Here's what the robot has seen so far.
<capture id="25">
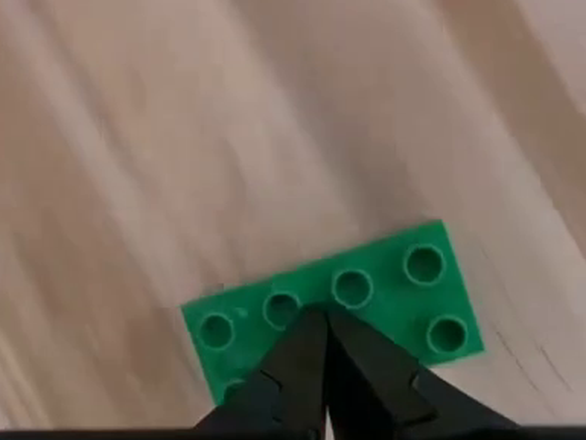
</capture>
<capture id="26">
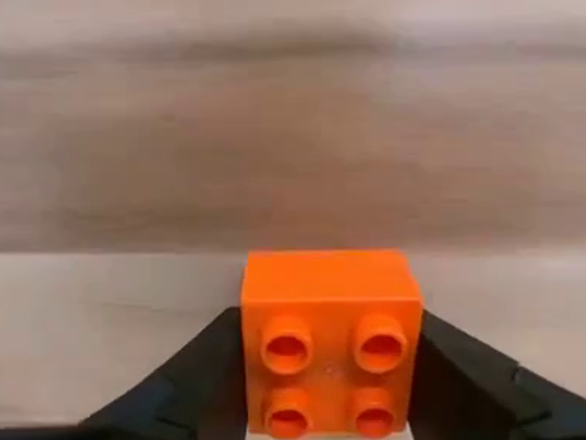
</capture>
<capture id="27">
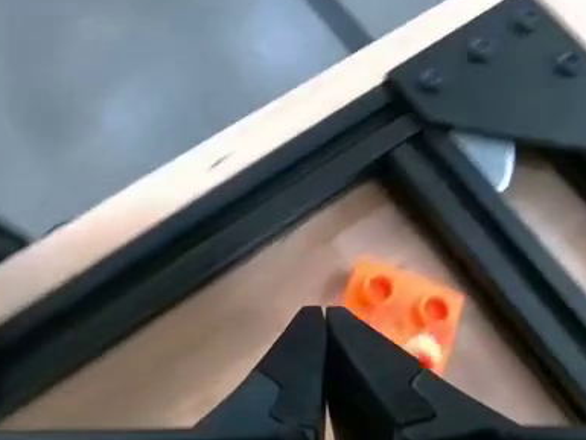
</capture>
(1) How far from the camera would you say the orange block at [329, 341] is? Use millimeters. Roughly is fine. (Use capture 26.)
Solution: 88 mm.
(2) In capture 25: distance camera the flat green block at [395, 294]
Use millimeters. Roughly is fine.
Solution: It's about 125 mm away.
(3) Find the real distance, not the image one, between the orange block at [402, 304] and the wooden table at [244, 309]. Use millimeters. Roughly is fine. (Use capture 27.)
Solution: 49 mm or so.
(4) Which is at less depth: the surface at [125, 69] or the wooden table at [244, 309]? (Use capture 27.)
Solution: The wooden table at [244, 309] is in front.
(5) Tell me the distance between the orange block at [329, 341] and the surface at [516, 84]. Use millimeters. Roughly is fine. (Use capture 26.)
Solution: I get 61 mm.
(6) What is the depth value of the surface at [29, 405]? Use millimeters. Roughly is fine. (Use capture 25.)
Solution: Its depth is about 142 mm.
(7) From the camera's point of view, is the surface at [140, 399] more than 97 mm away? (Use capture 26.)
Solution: no
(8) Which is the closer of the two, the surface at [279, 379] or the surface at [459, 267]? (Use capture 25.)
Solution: It's the surface at [279, 379].
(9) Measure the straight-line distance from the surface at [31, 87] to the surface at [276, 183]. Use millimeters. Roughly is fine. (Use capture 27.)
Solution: Looks like 1186 mm.
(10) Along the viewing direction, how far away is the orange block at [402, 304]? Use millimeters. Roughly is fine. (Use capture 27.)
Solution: About 144 mm from the camera.
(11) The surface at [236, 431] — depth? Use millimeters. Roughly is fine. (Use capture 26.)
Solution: About 82 mm from the camera.
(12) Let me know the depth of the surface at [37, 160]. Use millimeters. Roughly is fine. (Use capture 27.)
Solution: Somewhere near 1083 mm.
